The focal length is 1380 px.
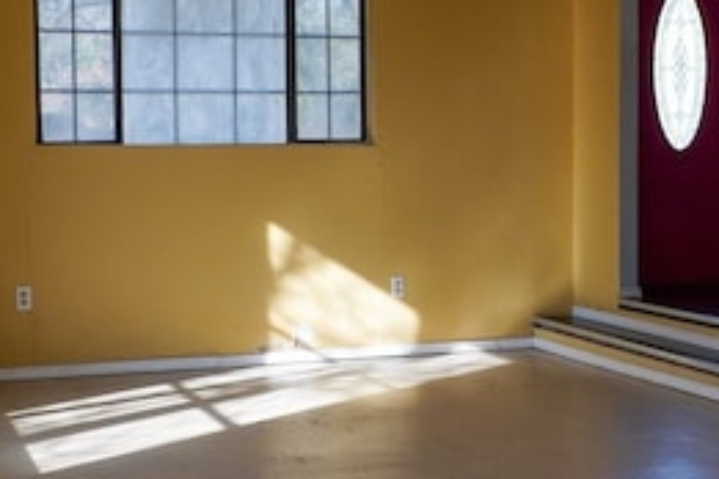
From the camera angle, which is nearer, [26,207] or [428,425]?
[428,425]

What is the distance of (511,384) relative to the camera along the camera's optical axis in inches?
256

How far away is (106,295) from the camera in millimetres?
6763

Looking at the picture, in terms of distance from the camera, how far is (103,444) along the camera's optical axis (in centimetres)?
528

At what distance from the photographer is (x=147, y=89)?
6.84 meters

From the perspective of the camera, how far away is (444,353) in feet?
24.3

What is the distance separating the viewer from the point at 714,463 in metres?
4.86

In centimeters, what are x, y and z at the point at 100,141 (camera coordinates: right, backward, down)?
(-125, -676, -48)

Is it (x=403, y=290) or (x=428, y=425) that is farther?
(x=403, y=290)

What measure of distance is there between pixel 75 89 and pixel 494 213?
2333mm

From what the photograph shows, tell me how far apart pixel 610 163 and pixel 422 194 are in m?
1.03

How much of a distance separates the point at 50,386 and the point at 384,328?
1.79 metres

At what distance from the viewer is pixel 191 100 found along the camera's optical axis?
6.93m

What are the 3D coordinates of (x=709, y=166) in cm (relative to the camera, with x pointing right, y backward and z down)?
(219, -855, -46)

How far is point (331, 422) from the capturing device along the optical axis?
222 inches

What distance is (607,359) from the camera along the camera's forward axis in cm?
689

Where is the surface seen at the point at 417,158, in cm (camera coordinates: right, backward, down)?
(31, -734, -43)

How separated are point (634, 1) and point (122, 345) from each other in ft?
10.5

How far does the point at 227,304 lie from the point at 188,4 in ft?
4.96

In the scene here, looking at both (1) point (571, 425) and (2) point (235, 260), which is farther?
(2) point (235, 260)

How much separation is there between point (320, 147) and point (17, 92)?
1.54 meters
